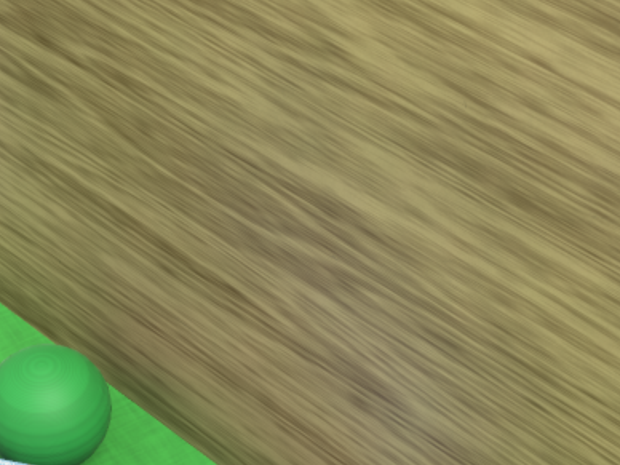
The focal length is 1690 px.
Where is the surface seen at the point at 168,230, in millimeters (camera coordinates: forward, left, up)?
(561, 47, 1)

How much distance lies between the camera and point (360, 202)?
481 millimetres

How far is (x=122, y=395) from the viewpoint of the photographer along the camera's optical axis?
0.65 metres

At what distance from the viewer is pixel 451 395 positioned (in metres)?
0.50

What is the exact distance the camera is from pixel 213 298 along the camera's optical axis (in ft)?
1.85

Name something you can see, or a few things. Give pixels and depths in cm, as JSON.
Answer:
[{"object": "ball", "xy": [47, 408], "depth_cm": 58.9}]

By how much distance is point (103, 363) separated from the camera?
2.121 ft

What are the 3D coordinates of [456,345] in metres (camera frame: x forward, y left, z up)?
(0.485, -0.042, -0.032)

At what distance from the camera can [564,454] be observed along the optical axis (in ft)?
1.57

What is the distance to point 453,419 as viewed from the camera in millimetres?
506

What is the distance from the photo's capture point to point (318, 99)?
1.539 ft
